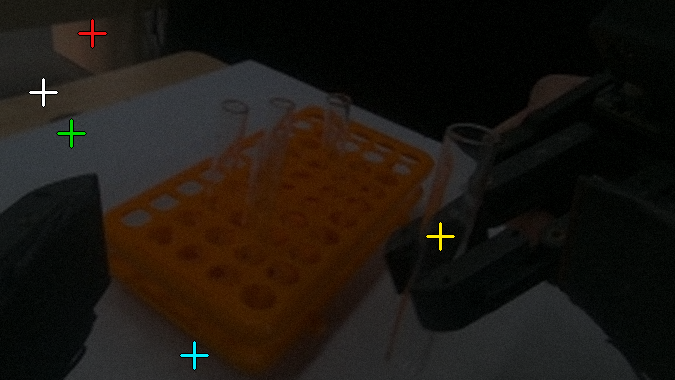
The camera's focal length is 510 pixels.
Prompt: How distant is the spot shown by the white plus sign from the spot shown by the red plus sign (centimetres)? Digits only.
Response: 157.9

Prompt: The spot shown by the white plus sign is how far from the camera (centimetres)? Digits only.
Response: 50.9

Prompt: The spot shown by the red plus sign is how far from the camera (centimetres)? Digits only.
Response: 186.3

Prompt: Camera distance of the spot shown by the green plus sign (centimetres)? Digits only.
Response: 42.2

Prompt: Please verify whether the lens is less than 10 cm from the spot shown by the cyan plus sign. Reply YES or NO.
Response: NO

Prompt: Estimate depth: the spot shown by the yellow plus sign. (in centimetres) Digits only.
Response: 16.9

